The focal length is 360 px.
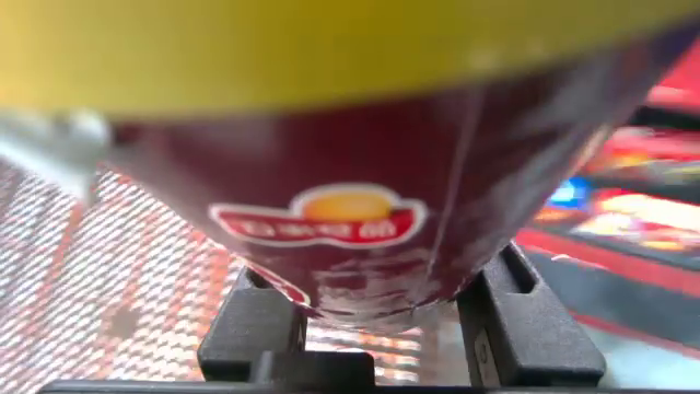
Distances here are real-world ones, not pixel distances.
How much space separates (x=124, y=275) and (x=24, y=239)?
10.8 cm

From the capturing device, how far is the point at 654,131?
53.1 cm

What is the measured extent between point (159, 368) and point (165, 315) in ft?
0.13

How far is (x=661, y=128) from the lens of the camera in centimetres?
52.7

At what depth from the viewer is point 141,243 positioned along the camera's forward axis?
321 millimetres

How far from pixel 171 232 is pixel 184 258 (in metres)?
0.03

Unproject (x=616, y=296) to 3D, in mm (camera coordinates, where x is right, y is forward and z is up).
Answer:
(427, 566, -150)

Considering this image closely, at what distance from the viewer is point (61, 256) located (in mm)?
321

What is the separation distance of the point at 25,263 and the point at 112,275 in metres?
0.08

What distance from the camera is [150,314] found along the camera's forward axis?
299 mm

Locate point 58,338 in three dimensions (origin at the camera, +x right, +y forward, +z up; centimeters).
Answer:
(-24.4, 29.7, -11.5)

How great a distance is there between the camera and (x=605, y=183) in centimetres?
53.6

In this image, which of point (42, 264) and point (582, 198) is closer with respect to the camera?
point (42, 264)

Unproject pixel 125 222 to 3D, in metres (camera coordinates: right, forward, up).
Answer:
(-0.207, 0.328, -0.019)

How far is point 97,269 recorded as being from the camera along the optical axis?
1.033ft

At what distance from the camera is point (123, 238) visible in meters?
0.32

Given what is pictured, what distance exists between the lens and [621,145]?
0.53 metres

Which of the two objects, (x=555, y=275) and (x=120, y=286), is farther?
(x=555, y=275)

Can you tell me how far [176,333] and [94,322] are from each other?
7.4cm

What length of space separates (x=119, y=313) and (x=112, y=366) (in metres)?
0.04

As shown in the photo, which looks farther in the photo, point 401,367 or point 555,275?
point 555,275
